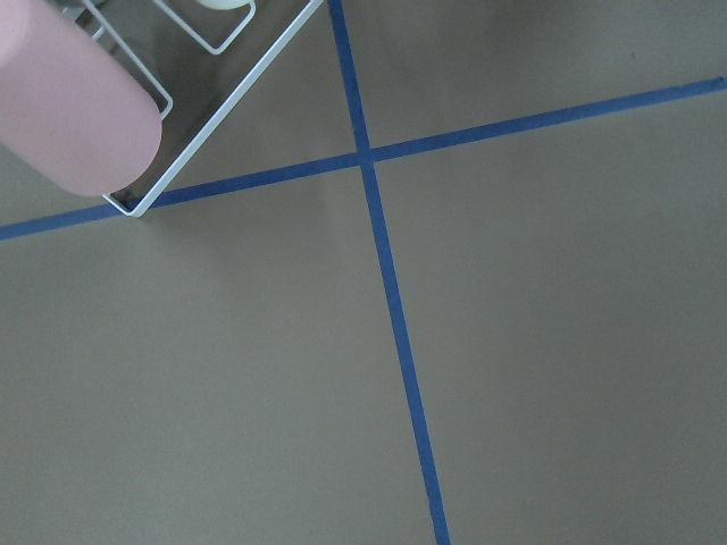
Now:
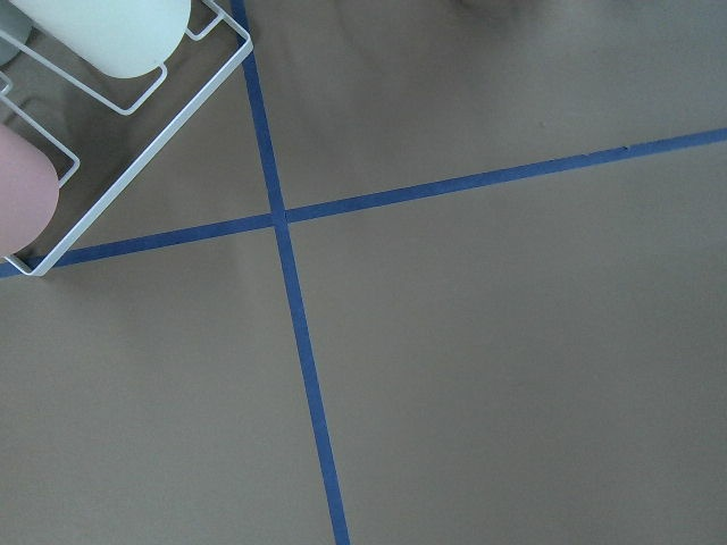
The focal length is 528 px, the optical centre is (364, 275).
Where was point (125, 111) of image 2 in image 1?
[215, 50]
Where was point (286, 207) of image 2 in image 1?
[372, 146]
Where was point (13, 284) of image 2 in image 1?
[112, 224]
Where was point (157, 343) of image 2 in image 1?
[249, 280]
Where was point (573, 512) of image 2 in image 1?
[658, 448]
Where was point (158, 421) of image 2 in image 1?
[252, 355]
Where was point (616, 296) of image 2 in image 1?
[708, 233]
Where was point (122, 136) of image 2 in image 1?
[211, 78]
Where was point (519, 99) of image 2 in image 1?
[611, 29]
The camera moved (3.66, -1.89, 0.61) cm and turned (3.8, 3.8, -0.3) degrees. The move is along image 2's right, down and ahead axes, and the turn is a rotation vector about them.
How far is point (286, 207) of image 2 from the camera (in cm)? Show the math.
Match in image 1: (372, 146)
Lens distortion: small
Corrected for the turn = (372, 146) rotated by (-3.8, -3.8, 0.3) degrees = (338, 182)
Parallax in x = 338 - 286 = 52 px
Pixels from centre = 338 - 364 = -26 px
Depth = (focal length * move right - pixels from centre * move ahead) / parallax = (528 * 3.66 - (-26) * 0.61) / 52 = (1932.48 - (-15.86)) / 52 = 1948.34 / 52 = 37.5 cm
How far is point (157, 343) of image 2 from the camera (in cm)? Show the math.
Match in image 1: (249, 280)
Lens distortion: small
Corrected for the turn = (249, 280) rotated by (-3.8, -3.8, 0.3) degrees = (211, 315)
Parallax in x = 211 - 157 = 54 px
Pixels from centre = 211 - 364 = -153 px
Depth = (focal length * move right - pixels from centre * move ahead) / parallax = (528 * 3.66 - (-153) * 0.61) / 54 = (1932.48 - (-93.33)) / 54 = 2025.81 / 54 = 37.5 cm
